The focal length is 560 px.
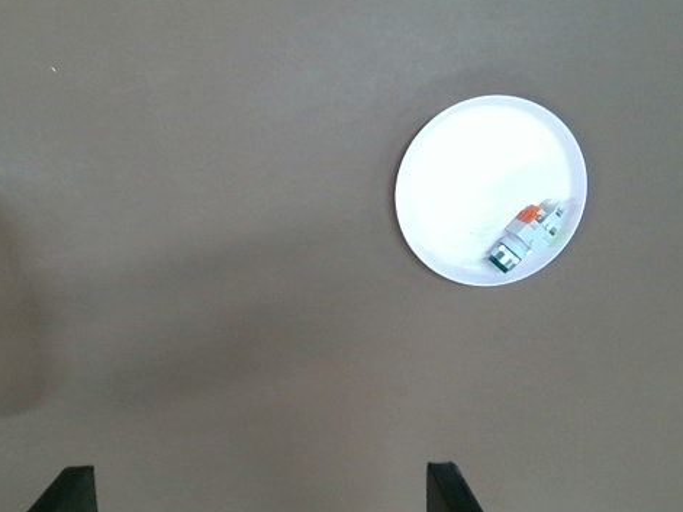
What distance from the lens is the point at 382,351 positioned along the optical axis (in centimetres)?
60.4

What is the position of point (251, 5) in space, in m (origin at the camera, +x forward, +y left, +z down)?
(0.530, 0.086, -0.237)

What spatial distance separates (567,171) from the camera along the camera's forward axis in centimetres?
56.8

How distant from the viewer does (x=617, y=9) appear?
546mm

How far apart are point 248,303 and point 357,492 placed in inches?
10.00

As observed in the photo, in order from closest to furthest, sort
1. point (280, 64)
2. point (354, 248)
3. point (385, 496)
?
point (280, 64)
point (354, 248)
point (385, 496)

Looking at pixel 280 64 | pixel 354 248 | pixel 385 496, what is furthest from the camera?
pixel 385 496

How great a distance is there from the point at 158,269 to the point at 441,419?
34.7 centimetres

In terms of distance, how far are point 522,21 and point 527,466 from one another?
468 millimetres

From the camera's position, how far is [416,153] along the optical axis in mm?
555

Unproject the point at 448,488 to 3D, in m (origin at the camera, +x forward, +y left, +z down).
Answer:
(0.132, -0.025, 0.054)

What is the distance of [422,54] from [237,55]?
178mm

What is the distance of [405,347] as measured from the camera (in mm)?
604

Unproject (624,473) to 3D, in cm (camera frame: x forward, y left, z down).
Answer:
(64.4, -31.6, 24.5)

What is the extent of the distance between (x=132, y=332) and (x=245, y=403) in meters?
0.146

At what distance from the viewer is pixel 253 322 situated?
1.940 ft

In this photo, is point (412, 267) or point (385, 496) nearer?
point (412, 267)

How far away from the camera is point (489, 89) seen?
0.556m

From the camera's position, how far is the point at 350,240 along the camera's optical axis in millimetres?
578

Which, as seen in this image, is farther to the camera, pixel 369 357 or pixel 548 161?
pixel 369 357

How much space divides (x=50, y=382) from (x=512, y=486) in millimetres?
534

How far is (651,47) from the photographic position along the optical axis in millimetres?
554

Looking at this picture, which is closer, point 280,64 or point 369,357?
point 280,64
